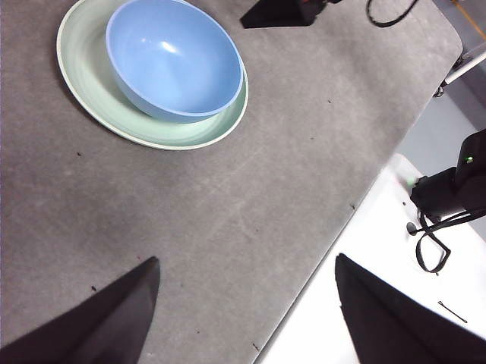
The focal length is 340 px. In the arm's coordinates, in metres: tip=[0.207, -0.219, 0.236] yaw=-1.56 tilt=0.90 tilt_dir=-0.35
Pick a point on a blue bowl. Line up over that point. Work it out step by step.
Blue bowl: pixel (176, 62)
Where the gripper would land: (150, 321)
Error right in the image ≈ -0.007 m (measured in the arm's xy plane; from this camera angle, the point appears right of the landing spot)
Error up in the image ≈ 0.279 m
Image right, in the arm's axes = (cos(yaw), sin(yaw)) = (cos(-1.56), sin(-1.56)) = (0.011, -1.000)
Image up, in the arm's axes = (-sin(yaw), cos(yaw)) = (1.000, 0.011)
Move = error right × image right + error up × image up = -0.007 × (0.011, -1.000) + 0.279 × (1.000, 0.011) = (0.279, 0.010) m
Goal = tip + move = (0.207, -0.219) + (0.279, 0.010) = (0.486, -0.209) m
Length of the move = √(0.279² + 0.010²) = 0.279 m
Lined up before moving (within 0.02 m)? 0.279 ≥ 0.02, so no
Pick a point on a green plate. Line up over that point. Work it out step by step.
Green plate: pixel (83, 60)
Where the gripper would land: (150, 321)
Error right in the image ≈ -0.097 m
Error up in the image ≈ 0.239 m
Image right, in the arm's axes = (cos(yaw), sin(yaw)) = (cos(-1.56), sin(-1.56)) = (0.011, -1.000)
Image up, in the arm's axes = (-sin(yaw), cos(yaw)) = (1.000, 0.011)
Move = error right × image right + error up × image up = -0.097 × (0.011, -1.000) + 0.239 × (1.000, 0.011) = (0.238, 0.100) m
Goal = tip + move = (0.207, -0.219) + (0.238, 0.100) = (0.445, -0.119) m
Length of the move = √(0.238² + 0.100²) = 0.258 m
Lined up before moving (within 0.02 m)? 0.258 ≥ 0.02, so no
